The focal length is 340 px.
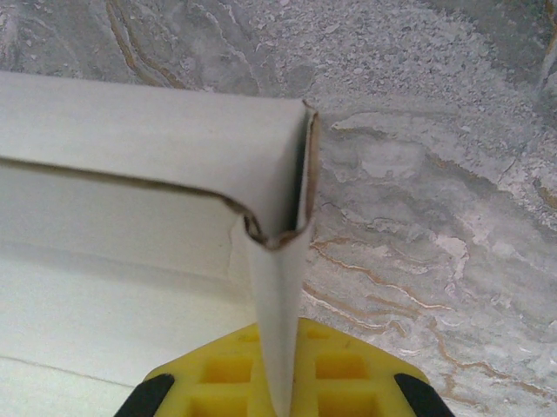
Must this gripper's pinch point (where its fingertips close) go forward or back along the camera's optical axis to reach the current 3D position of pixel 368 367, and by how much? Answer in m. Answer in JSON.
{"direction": "back", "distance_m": 0.027}

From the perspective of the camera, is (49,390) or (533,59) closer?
(533,59)

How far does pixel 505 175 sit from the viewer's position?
0.433ft

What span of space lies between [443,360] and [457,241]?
0.050 meters

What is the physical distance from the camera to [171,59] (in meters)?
0.150

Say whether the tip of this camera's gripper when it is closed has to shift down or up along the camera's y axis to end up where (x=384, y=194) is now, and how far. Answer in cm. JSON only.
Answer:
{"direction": "up", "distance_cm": 4.1}

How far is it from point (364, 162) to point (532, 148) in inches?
2.50

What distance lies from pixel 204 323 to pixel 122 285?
36mm

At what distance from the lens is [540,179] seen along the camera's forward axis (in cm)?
13.0

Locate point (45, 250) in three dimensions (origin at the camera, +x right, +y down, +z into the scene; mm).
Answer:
(-91, 16, 131)

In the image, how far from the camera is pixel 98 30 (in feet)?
0.506

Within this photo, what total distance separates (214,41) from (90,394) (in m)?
0.174

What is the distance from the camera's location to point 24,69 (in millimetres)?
162

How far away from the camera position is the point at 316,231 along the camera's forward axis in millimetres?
145

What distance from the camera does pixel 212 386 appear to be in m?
0.061

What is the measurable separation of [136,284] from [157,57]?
0.099 metres

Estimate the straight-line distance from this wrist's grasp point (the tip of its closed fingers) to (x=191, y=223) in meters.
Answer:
0.053

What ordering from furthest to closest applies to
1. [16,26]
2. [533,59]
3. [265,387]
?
1. [16,26]
2. [533,59]
3. [265,387]

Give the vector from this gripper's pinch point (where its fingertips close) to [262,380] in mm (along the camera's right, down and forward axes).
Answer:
(-4, -4, -31)

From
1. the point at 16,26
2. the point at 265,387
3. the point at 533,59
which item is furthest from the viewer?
the point at 16,26

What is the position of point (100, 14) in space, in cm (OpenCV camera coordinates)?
(-8.2, -8.9, 15.4)

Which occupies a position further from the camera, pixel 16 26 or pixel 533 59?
pixel 16 26

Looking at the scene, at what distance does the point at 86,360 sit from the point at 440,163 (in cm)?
17.5

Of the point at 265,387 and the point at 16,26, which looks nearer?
the point at 265,387

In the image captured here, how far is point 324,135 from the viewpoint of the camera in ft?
0.465

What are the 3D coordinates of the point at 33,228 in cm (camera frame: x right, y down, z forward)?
(-9.4, 0.8, 12.9)

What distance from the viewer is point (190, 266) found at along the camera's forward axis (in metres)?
0.127
